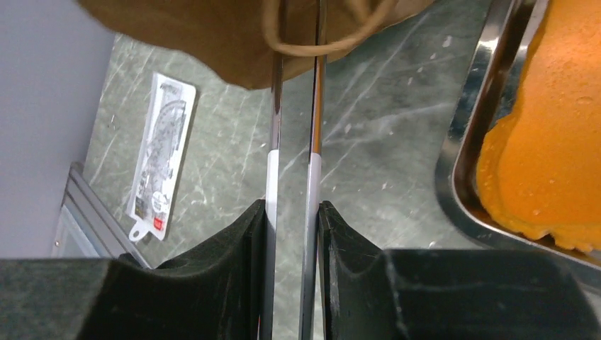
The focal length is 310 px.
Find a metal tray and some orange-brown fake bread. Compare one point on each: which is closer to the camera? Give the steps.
Metal tray: at (516, 15), depth ≈ 16.5 cm
Orange-brown fake bread: at (539, 163), depth ≈ 13.7 cm
Compare the depths: 13.7 < 16.5
Closer: orange-brown fake bread
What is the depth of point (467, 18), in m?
0.181
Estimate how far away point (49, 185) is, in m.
0.466
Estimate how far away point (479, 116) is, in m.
0.171
